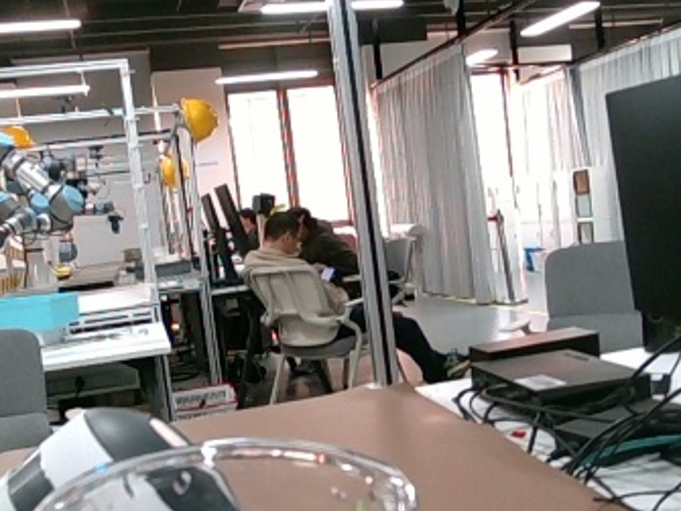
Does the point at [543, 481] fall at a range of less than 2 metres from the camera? yes
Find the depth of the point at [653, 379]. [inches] 48.6
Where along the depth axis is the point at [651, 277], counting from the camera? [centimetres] 108.4
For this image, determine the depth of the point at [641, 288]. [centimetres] 111.2
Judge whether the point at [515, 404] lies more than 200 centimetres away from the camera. no
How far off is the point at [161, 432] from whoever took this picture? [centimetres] 36.3
